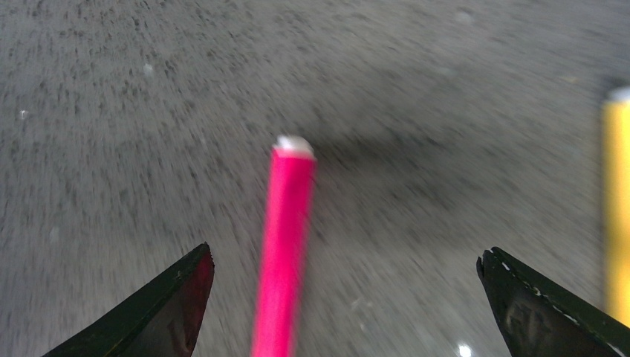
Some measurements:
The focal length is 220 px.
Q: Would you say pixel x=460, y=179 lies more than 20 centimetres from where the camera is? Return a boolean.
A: false
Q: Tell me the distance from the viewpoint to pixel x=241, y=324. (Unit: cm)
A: Estimated at 11.7 centimetres.
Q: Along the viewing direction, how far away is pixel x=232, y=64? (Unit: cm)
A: Depth: 10.9 centimetres.
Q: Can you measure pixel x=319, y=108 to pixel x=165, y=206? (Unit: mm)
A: The distance is about 97 millimetres.
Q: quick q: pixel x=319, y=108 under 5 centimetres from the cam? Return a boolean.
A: false
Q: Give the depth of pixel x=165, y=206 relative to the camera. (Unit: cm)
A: 11.5 centimetres from the camera.
